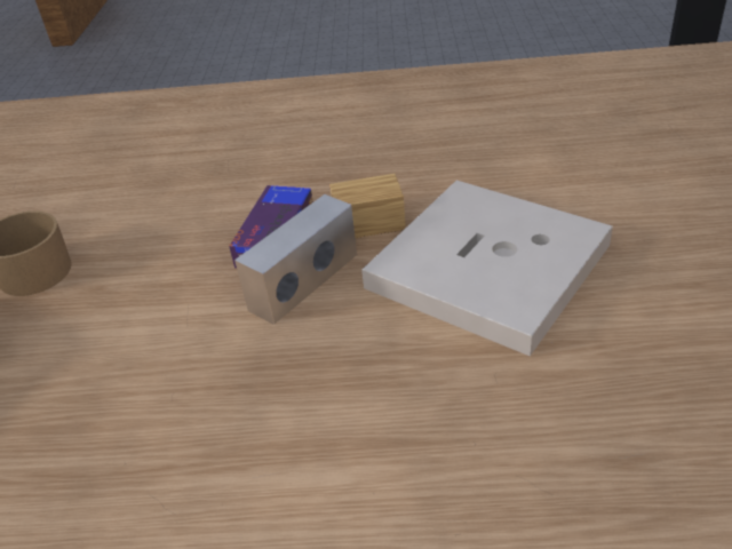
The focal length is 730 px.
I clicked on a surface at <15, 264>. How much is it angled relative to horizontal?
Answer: 88°.
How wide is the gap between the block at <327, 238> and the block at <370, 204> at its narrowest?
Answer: 5 millimeters.
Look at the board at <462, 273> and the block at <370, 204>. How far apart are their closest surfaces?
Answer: 11 millimeters.
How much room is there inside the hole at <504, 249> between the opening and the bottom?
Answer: 5 millimeters.
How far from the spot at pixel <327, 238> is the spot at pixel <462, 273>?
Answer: 83 millimeters.
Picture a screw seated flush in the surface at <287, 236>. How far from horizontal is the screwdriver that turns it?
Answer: 90°.
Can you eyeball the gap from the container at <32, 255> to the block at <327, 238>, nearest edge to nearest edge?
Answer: 133 millimeters.
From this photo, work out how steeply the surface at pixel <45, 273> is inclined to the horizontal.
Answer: 86°.
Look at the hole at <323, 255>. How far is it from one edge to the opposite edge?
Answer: 20 millimeters.
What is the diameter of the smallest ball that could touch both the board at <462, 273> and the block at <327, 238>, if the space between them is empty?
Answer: 23 millimeters.
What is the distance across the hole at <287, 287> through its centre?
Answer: 19 millimeters.
